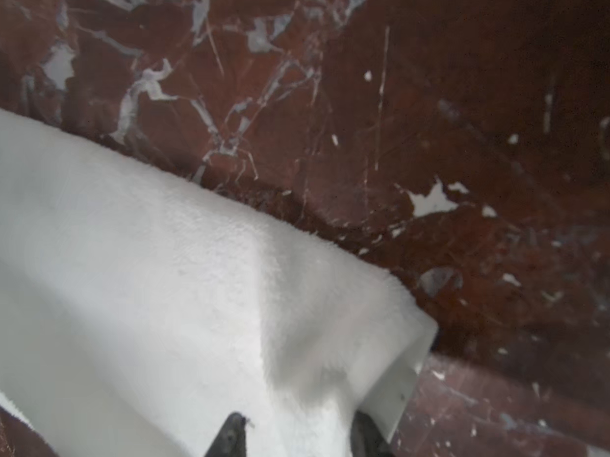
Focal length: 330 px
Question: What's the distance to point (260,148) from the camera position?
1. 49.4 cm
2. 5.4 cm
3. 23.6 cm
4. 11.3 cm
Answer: 4.

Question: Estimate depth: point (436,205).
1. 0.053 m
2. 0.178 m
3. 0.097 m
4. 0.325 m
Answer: 3.

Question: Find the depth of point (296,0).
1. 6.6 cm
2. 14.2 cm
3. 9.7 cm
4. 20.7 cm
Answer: 3.

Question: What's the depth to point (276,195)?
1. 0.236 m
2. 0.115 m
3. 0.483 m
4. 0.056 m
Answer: 2.

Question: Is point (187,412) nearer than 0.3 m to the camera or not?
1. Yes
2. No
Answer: 1.

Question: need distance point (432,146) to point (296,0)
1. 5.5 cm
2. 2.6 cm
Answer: 1.

